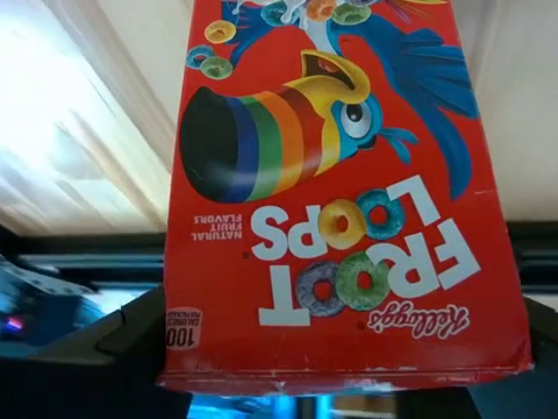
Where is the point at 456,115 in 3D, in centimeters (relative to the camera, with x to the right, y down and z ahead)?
(3.9, -2.1, 8.1)

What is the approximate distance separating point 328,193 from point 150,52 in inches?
4.85

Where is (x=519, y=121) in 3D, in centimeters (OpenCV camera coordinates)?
(10.9, -4.0, 16.6)

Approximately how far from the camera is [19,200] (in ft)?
0.92

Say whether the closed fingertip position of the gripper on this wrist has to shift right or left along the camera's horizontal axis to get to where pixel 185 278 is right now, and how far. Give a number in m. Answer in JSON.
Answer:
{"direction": "left", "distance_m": 0.032}

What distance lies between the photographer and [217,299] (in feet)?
0.23

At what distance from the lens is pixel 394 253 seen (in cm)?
7.1

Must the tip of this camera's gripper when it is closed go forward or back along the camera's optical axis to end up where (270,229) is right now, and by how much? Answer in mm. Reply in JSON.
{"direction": "back", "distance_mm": 34}

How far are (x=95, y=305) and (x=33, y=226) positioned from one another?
120mm

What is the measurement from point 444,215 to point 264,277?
0.04 meters

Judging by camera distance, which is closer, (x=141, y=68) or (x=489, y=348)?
(x=489, y=348)

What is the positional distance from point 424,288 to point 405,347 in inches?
0.45

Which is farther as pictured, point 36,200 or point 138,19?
point 36,200

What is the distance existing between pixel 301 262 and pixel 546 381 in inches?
1.87

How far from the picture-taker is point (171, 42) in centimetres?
15.6

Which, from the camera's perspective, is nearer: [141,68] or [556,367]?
[556,367]

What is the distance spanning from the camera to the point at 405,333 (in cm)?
6.6

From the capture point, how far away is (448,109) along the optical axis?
0.08 meters

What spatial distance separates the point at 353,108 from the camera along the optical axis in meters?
0.08

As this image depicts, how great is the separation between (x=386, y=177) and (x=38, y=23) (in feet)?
0.52

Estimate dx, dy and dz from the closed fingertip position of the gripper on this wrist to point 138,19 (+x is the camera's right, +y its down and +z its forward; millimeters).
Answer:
(-69, -95, 40)

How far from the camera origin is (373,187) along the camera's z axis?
3.01 inches

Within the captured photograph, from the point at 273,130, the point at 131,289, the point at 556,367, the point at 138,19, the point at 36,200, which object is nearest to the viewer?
the point at 556,367

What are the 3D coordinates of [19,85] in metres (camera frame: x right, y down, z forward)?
(-0.125, -0.060, 0.185)

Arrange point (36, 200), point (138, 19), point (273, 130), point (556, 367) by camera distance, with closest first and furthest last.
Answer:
point (556, 367)
point (273, 130)
point (138, 19)
point (36, 200)

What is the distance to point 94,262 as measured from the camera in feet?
1.03

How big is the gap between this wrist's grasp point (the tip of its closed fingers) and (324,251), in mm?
39
